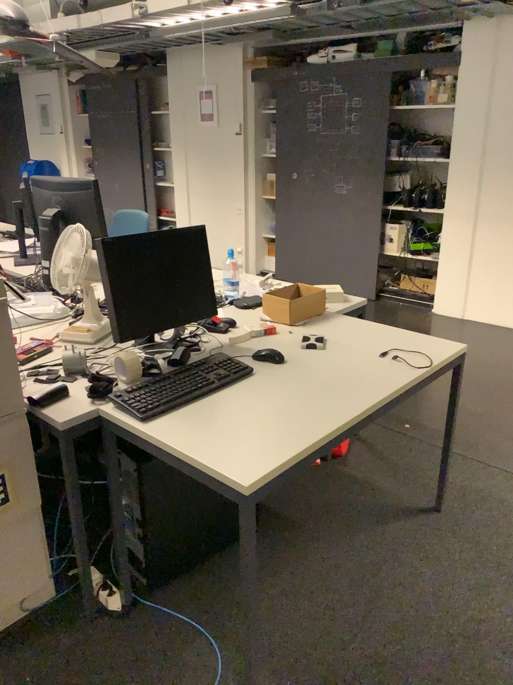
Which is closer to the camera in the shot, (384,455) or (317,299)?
(317,299)

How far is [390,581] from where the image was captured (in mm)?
1979

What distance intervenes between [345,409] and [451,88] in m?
3.57

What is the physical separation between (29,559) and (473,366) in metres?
2.68

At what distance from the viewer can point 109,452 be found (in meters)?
1.89

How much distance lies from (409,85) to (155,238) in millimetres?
3428

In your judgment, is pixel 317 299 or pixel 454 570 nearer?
pixel 454 570

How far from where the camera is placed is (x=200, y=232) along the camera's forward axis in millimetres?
2168

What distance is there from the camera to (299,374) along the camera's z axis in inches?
73.3

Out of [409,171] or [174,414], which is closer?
[174,414]

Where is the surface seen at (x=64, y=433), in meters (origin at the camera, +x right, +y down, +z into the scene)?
(-0.56, 0.29, 1.67)

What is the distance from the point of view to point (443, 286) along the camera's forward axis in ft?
15.3

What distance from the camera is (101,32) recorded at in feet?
12.7

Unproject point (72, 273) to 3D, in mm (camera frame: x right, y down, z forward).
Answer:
(-708, -239, 2195)

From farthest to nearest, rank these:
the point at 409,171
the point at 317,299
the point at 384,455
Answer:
the point at 409,171
the point at 384,455
the point at 317,299

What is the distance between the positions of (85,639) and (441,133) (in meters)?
4.27

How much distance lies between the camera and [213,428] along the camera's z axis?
5.05ft

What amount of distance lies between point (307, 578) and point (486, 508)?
86 centimetres

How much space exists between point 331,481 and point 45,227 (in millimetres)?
2257

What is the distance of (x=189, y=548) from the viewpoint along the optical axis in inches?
80.0

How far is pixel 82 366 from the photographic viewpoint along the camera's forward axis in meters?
1.91

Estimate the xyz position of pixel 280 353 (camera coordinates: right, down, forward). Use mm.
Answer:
(90, 65, 2023)

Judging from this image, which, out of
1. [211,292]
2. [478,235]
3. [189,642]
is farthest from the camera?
[478,235]
